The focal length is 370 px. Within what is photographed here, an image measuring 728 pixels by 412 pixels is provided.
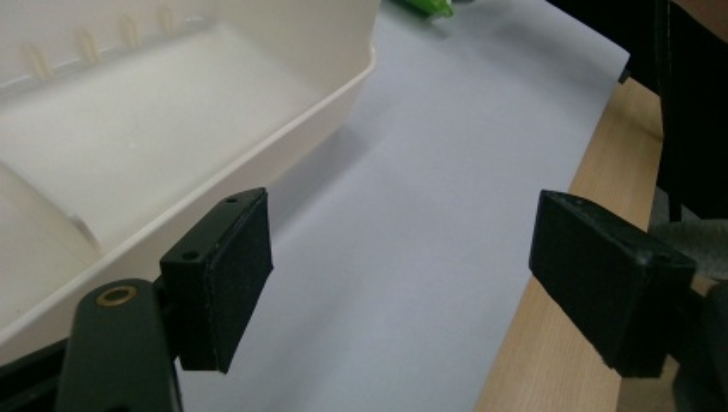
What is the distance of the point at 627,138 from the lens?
37.6cm

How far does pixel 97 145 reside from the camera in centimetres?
18.3

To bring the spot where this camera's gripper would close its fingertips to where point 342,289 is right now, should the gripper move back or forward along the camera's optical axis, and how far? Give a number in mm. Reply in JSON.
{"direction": "forward", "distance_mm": 68}

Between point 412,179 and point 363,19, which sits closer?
point 363,19

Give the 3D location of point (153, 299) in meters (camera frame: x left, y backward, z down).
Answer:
(0.037, -0.065, 0.016)

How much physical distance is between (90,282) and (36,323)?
1.4cm

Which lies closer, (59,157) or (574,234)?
(574,234)

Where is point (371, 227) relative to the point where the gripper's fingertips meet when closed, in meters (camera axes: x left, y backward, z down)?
(0.006, -0.092, 0.010)

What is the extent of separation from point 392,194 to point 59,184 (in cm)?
16.3

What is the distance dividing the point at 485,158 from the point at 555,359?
13.4 cm

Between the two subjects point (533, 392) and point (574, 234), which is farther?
point (533, 392)

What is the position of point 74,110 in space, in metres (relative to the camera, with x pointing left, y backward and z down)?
(0.148, -0.189, -0.049)

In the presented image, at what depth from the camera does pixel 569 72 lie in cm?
37.4

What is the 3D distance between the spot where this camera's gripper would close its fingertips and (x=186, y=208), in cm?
7.0

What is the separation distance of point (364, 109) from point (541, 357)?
7.38 inches

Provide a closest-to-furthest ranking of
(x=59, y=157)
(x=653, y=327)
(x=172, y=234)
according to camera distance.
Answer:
(x=653, y=327)
(x=172, y=234)
(x=59, y=157)

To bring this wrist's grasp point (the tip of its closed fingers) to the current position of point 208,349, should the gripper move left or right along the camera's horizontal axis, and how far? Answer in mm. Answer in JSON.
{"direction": "left", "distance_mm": 39}

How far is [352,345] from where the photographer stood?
166 mm

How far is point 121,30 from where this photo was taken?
8.37 inches

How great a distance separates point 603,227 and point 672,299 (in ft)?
0.057

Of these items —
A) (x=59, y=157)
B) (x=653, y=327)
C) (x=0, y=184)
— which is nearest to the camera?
(x=653, y=327)

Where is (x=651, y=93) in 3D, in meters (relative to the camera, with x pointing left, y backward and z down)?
(-0.353, -0.454, -0.139)

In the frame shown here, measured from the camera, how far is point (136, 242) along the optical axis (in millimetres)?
111

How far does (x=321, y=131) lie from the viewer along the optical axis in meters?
0.199

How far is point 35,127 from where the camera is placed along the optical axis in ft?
0.584

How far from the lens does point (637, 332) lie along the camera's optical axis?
70mm

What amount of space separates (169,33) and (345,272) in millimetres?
191
